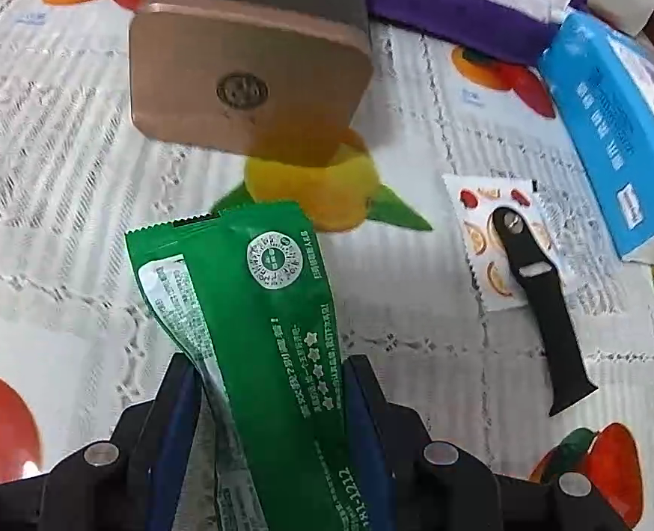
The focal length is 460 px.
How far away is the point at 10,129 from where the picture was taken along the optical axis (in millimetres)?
147

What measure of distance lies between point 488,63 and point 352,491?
26.4 cm

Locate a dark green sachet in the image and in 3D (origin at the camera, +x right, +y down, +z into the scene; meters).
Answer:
(269, 381), at (-0.014, 0.030, 0.114)

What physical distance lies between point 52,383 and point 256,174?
0.106 meters

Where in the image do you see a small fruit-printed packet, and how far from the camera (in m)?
[483, 218], 0.199 m

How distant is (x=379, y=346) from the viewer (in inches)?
6.15

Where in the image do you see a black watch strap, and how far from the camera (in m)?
(538,298), 0.185 m

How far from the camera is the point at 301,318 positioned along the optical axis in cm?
12.2

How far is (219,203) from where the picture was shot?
0.162m

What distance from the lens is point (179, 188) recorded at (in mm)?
160

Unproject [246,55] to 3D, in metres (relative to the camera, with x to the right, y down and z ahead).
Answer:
(-0.024, -0.067, 0.134)

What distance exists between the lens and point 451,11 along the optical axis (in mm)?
241

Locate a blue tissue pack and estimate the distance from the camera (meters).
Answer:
[629,134], 0.210 meters

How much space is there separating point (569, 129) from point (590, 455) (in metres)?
0.201

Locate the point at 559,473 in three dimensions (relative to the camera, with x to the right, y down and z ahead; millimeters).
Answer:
(97, 84, 156)

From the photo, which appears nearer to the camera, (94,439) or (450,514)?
(450,514)

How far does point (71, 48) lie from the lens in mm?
175

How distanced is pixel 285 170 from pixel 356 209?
0.032 m

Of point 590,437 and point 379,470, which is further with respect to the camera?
point 590,437

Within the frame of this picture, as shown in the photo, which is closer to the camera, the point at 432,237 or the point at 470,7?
the point at 432,237

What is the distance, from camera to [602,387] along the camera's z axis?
0.180m
